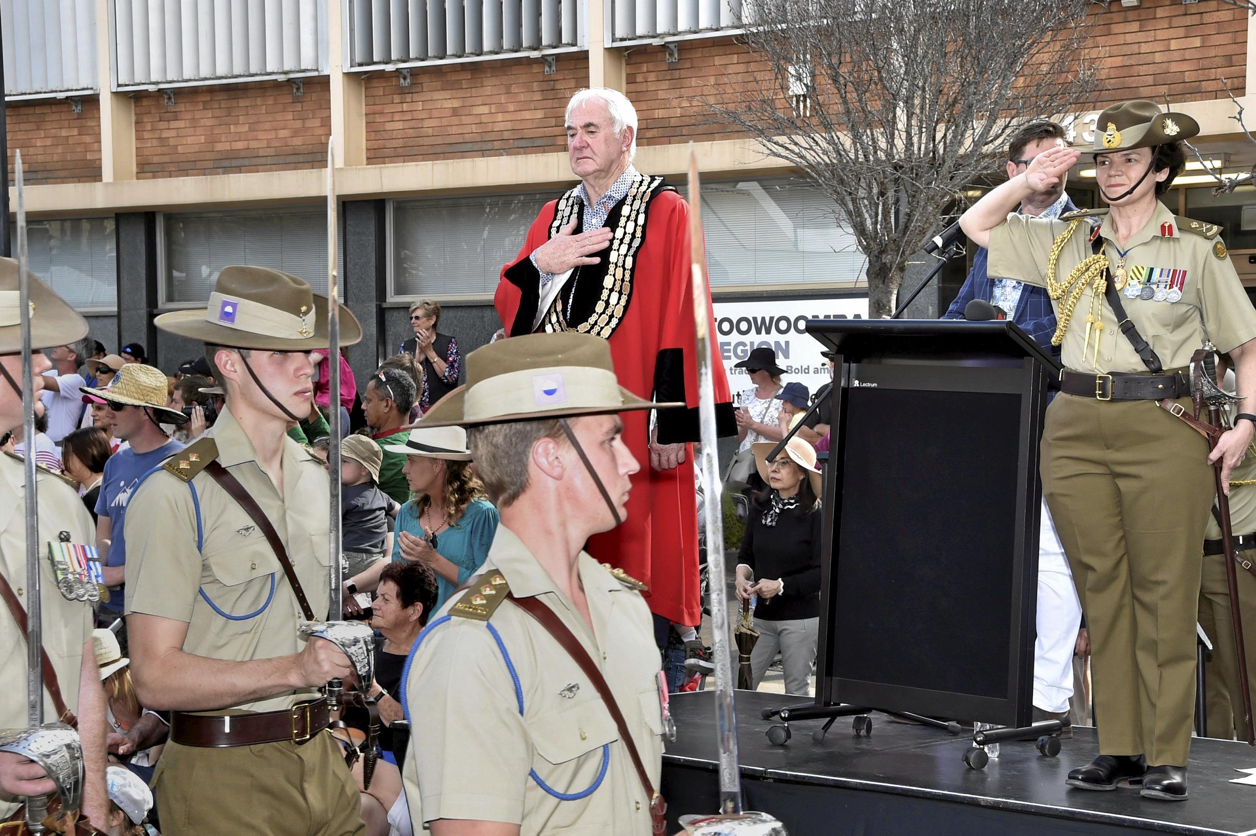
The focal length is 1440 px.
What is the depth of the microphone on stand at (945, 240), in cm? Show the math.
Edges: (927, 252), (959, 221)
Actual size ≈ 13.6 cm
Size in the image = √((959 − 927)² + (252 − 221)²) = 45 px
Distance = focal length × actual size / size in the image = 1440 × 13.6 / 45 = 435.2 cm
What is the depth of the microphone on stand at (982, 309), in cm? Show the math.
Edges: (963, 314), (1007, 314)
Actual size ≈ 12.6 cm
Size in the image = 1007 − 963 = 44 px
Distance = focal length × actual size / size in the image = 1440 × 12.6 / 44 = 412.4 cm
